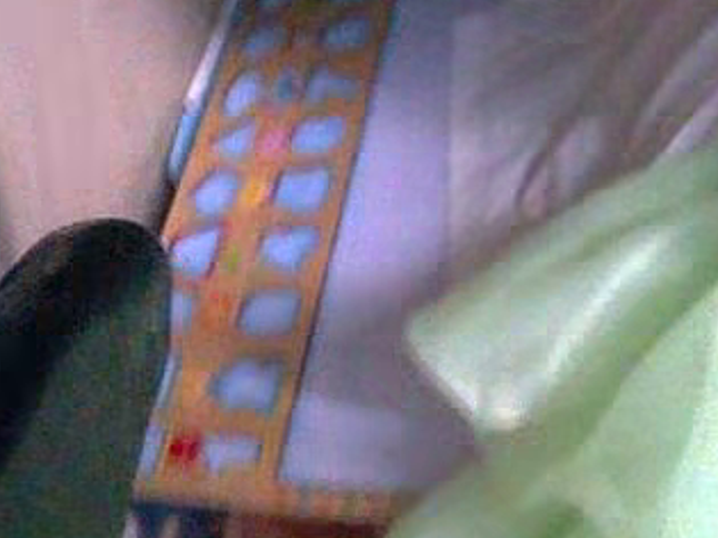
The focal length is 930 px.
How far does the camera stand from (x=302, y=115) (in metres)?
0.47

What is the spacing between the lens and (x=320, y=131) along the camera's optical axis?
0.46 m

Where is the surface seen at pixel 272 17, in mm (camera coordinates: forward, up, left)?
(504, 138, 47)

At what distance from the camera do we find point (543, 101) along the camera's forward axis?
42.0 centimetres

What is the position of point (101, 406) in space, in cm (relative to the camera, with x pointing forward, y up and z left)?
(8.3, -1.2, 2.2)

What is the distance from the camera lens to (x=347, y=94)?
46.6 centimetres

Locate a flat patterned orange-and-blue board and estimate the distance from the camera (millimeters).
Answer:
(302, 204), 442 millimeters

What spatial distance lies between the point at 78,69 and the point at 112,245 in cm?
28.9

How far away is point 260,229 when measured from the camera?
44.2cm

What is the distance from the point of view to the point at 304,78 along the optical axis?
47.8 centimetres

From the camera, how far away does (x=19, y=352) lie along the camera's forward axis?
7.3 centimetres

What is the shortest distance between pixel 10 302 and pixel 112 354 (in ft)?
0.03

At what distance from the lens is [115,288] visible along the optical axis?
0.09m
